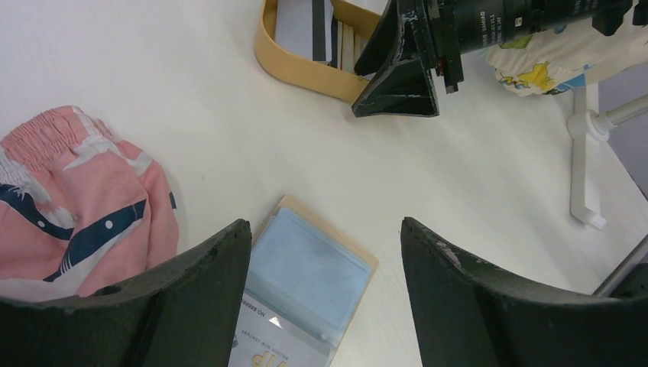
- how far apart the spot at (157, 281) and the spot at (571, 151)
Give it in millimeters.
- That's roughly 586 millimeters.
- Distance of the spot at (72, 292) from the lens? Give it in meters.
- About 0.184 meters from the camera.
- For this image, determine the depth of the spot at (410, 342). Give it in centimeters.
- Roughly 28.4 centimeters from the viewpoint.
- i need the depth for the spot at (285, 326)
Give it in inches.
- The camera is 9.5 inches from the spot at (285, 326).
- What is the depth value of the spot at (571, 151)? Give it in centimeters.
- 49.4 centimeters or so.
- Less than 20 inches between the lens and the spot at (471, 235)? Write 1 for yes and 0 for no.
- 1
